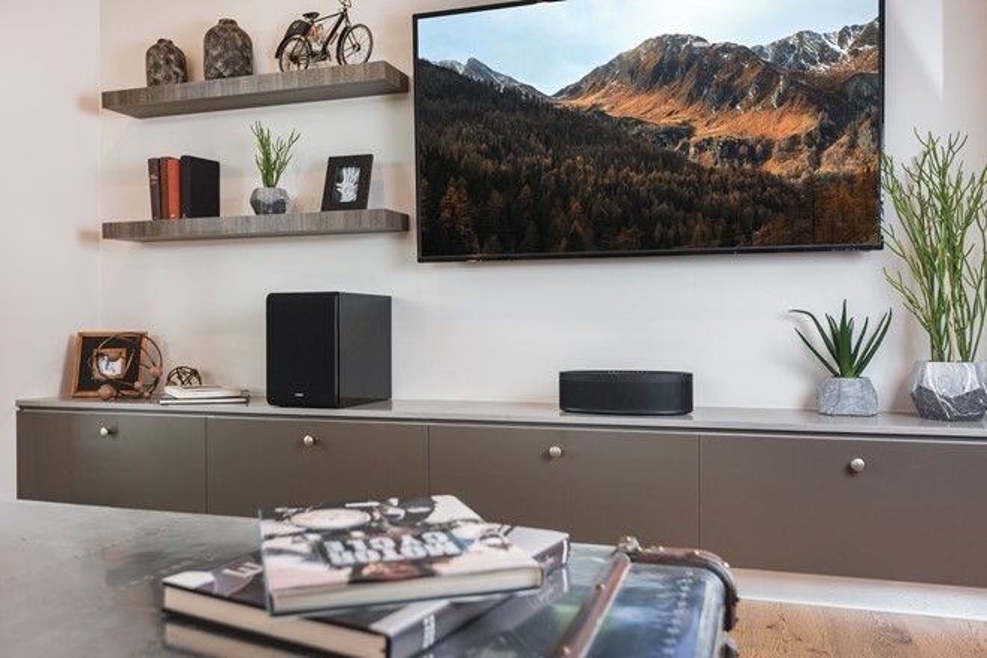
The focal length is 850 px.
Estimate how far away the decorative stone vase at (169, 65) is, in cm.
301.6
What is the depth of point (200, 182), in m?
2.952
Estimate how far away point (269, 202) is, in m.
2.852
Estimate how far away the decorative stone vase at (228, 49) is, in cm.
293.8
